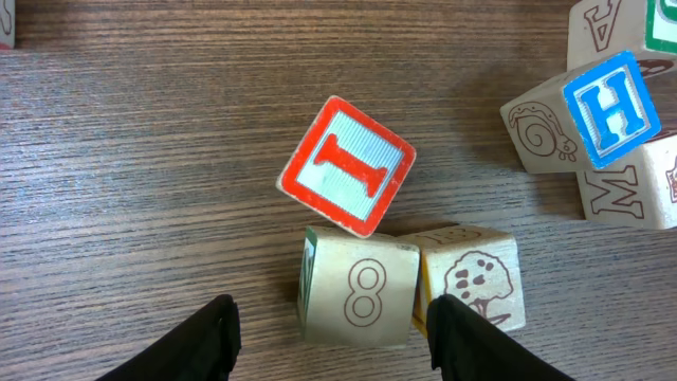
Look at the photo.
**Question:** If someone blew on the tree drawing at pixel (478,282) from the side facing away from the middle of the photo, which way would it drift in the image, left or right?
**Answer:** Left.

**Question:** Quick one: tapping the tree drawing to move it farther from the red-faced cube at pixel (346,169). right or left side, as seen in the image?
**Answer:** Left.

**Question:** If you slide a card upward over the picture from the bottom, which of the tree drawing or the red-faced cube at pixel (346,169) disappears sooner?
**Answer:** The tree drawing.

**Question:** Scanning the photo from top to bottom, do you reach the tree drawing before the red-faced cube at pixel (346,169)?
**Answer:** No.

